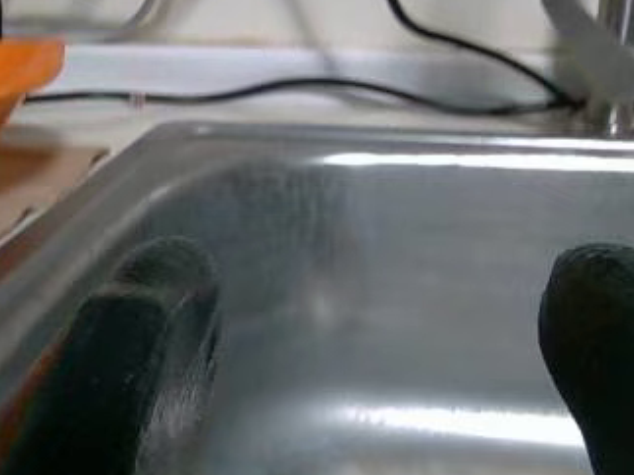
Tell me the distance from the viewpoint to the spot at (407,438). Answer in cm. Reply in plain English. Measured from the camera, the spot at (407,438) is 46.1 cm away.
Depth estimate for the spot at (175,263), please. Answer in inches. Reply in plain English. The camera is separated from the spot at (175,263) by 3.6 in.
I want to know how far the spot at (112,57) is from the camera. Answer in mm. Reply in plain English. Relative to the camera, the spot at (112,57) sits at a depth of 525 mm.
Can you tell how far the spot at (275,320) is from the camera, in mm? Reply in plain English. The range from the camera to the spot at (275,320) is 439 mm.
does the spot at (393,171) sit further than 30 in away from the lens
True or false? False.
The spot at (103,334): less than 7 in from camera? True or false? True.
